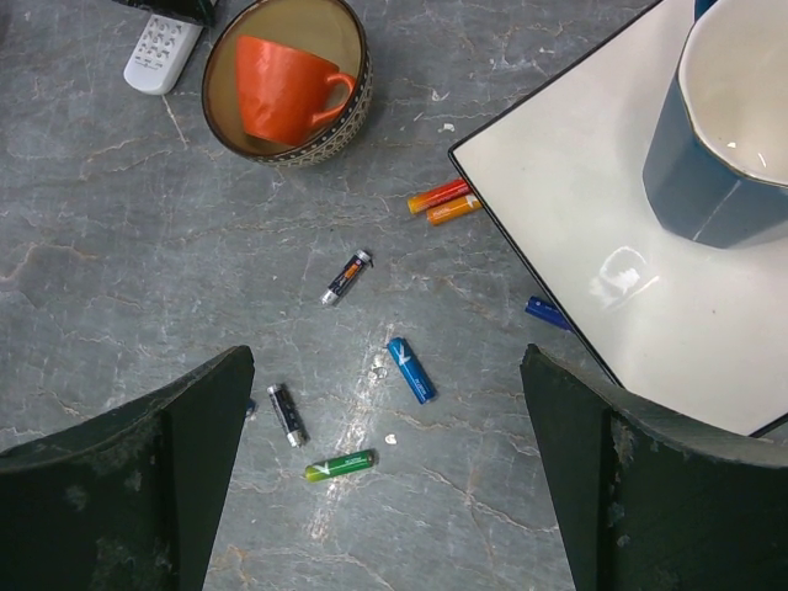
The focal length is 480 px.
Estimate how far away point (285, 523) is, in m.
0.308
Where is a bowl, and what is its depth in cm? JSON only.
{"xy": [321, 27], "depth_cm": 30.2}
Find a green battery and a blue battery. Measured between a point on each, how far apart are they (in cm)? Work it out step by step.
Green battery: pixel (360, 461), depth ≈ 29.0 cm
Blue battery: pixel (398, 345), depth ≈ 29.4 cm
Gap across the image ≈ 7.3 cm
Depth gap = 29.4 - 29.0 = 0.4 cm
Total distance = √(gap across the image² + depth gap²) = √(7.3² + 0.4²) = 7.3 cm
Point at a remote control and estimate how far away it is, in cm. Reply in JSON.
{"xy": [168, 40], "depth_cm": 37.3}
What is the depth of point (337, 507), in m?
0.299
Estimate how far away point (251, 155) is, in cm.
28.6
